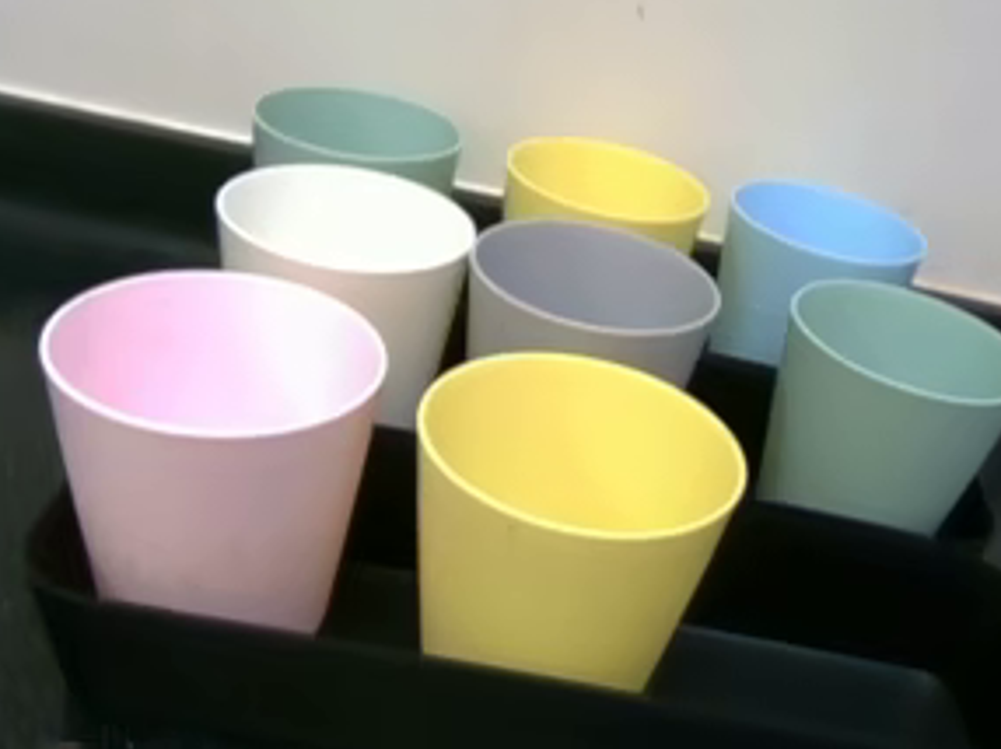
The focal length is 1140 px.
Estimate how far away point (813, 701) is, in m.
0.334
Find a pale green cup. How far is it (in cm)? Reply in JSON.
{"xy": [943, 362], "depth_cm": 37.0}
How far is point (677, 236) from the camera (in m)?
0.394
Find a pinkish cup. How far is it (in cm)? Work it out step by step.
Position in the image: (211, 365)
Endpoints: (167, 608), (228, 274)
Apparent size = √((228 - 167)² + (608 - 274)²) = 340 px
True size ≈ 8.2 cm
Depth = focal length · true size / apparent size = 1140 · 8.2 / 340 = 27.5 cm
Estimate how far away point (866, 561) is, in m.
0.333
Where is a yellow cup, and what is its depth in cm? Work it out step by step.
Position in the image: (575, 456)
Endpoints: (538, 670), (597, 361)
Apparent size = √((597 - 538)² + (670 - 361)²) = 315 px
True size ≈ 8.0 cm
Depth = focal length · true size / apparent size = 1140 · 8.0 / 315 = 29.0 cm
